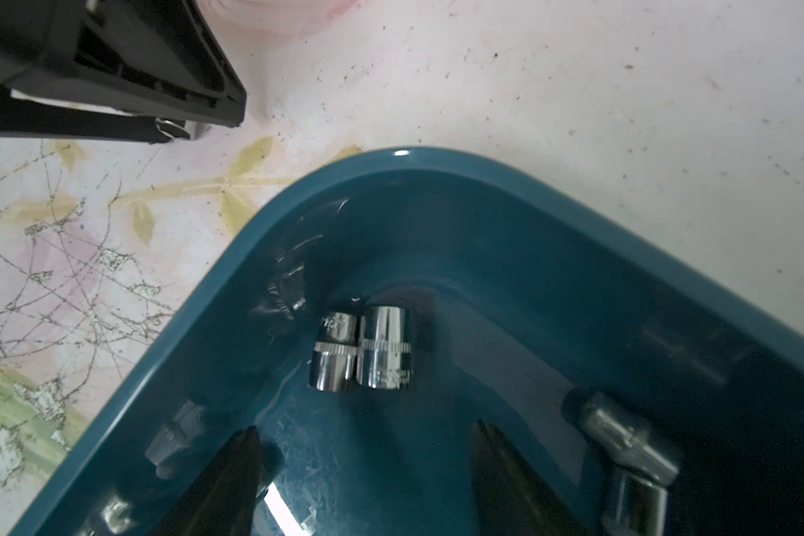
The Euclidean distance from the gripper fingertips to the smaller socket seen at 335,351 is 0.035 m.
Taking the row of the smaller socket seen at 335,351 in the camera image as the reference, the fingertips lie below it.
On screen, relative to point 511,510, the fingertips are higher.
